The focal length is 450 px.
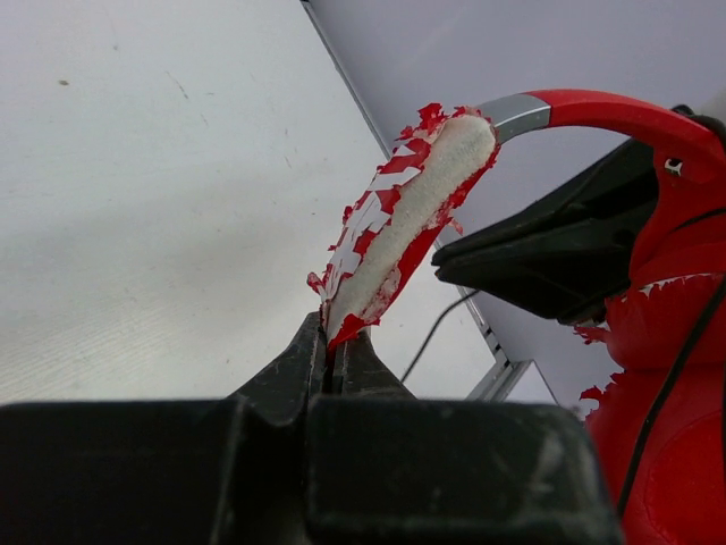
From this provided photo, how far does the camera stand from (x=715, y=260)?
129mm

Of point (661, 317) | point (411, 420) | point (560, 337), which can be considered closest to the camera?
point (411, 420)

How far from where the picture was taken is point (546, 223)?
0.204 meters

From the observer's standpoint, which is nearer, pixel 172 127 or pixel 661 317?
pixel 661 317

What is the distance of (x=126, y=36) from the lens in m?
0.442

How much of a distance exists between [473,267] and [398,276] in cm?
10.7

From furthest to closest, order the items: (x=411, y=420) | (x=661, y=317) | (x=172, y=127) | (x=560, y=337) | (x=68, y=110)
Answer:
1. (x=560, y=337)
2. (x=172, y=127)
3. (x=68, y=110)
4. (x=661, y=317)
5. (x=411, y=420)

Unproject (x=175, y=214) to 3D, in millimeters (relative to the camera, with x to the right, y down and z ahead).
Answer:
(-166, -58, 411)

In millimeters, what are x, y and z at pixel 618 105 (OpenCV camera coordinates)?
(68, -44, 113)

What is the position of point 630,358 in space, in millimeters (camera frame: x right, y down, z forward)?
(96, 28, 154)

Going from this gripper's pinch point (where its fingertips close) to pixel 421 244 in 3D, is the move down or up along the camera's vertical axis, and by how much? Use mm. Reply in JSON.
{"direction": "up", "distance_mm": 25}

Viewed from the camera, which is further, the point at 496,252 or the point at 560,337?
the point at 560,337

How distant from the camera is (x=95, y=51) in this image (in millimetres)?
415

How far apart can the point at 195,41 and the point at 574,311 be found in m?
0.491

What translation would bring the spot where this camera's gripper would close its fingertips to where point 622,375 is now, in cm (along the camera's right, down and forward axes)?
(10.1, 1.8, 0.8)

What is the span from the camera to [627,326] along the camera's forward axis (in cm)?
14.9

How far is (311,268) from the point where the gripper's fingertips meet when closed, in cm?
34.9

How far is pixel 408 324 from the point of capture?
569 mm

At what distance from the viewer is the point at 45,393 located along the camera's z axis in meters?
0.302

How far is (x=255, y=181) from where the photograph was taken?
48.8 cm

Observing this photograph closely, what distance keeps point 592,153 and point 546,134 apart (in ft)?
0.211

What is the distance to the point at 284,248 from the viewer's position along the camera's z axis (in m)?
0.481

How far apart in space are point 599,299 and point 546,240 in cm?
5.0

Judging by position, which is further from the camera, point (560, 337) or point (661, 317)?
point (560, 337)

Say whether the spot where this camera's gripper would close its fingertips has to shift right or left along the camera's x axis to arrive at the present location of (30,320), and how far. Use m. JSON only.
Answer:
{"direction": "left", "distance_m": 0.223}

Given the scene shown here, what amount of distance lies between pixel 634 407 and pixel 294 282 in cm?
36.3

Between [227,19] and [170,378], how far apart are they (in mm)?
444
